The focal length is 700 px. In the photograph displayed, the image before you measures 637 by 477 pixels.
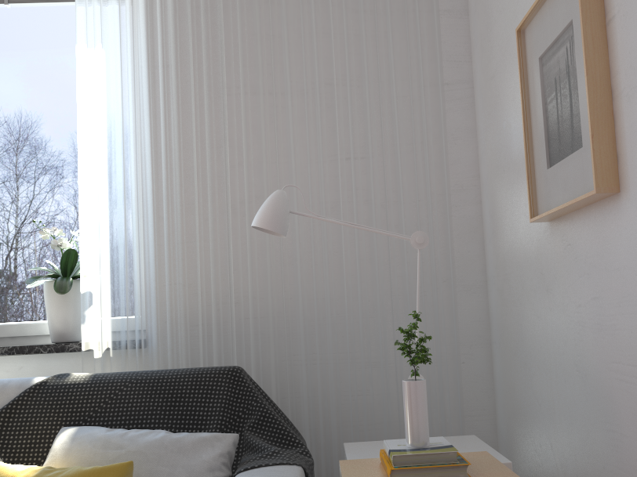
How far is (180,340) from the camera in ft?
7.72

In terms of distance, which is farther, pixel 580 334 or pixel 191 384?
pixel 191 384

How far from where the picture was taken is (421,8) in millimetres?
2509

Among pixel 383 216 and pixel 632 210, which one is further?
pixel 383 216

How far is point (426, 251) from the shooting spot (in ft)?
7.85

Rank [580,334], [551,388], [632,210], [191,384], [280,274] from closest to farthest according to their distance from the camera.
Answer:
[632,210]
[580,334]
[551,388]
[191,384]
[280,274]

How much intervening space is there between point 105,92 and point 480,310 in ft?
4.96

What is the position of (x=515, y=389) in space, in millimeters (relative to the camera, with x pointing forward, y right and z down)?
(2163, 622, 479)

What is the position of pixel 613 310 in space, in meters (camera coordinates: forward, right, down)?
(1.42, 0.61, 0.15)

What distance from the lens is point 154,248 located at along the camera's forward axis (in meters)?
2.41

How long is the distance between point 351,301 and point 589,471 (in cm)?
101

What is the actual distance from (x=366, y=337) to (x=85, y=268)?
3.23 feet

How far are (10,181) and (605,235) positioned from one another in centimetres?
223

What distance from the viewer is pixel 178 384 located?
6.81 feet

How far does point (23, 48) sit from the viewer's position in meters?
2.81

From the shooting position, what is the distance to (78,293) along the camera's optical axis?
8.24ft

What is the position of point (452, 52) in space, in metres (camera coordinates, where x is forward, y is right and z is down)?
(2.56, 0.49, -0.69)

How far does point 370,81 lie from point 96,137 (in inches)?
38.1

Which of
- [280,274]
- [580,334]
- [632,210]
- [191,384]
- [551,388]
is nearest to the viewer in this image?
[632,210]

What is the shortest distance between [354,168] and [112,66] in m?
0.91

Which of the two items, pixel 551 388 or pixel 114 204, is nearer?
pixel 551 388

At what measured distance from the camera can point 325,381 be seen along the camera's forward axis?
92.3 inches

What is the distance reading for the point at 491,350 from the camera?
243 cm
